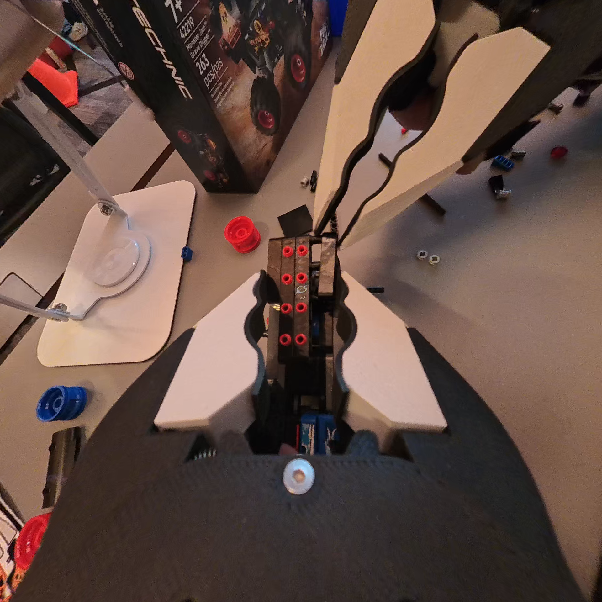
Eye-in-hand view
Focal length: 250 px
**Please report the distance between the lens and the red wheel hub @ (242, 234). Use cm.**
25.2 cm.

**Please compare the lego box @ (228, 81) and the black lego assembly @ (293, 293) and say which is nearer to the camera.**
The black lego assembly.

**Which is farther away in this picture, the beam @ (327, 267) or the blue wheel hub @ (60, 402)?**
The blue wheel hub.

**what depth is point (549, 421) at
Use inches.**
6.1 in.

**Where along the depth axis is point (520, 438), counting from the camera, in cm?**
15.6 cm.

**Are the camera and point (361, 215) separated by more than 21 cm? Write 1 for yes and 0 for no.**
0

